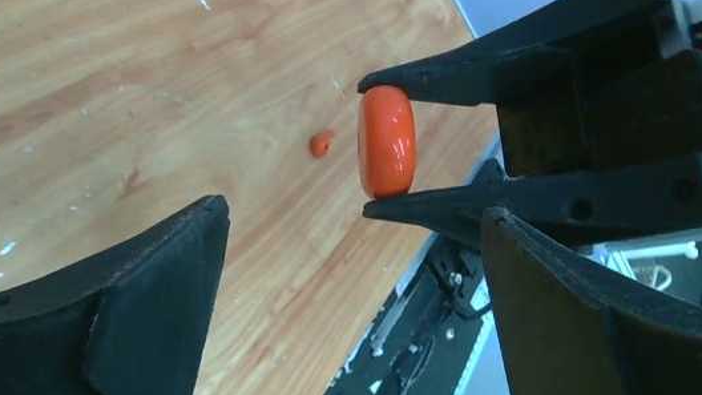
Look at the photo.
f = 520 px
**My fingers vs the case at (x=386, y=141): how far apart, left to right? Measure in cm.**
right by 1.2 centimeters

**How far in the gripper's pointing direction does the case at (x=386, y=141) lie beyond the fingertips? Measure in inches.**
1.9 inches

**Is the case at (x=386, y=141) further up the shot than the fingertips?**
yes

